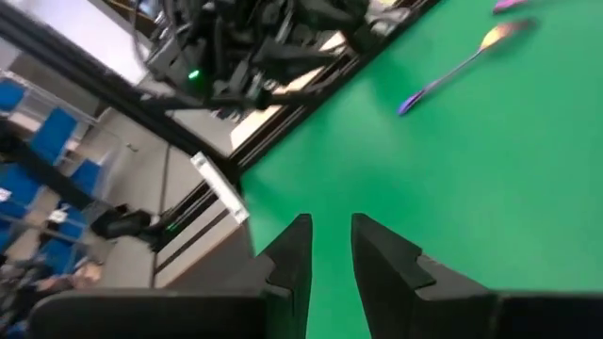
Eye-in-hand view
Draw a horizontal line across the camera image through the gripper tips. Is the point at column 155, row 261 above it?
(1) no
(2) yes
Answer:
1
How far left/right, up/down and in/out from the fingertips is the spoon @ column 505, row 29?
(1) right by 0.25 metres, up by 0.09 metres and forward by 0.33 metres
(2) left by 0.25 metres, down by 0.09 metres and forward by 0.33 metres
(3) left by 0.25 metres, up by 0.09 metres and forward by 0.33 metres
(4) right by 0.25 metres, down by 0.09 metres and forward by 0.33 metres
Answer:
1
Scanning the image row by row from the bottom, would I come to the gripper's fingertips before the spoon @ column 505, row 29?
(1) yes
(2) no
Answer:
1
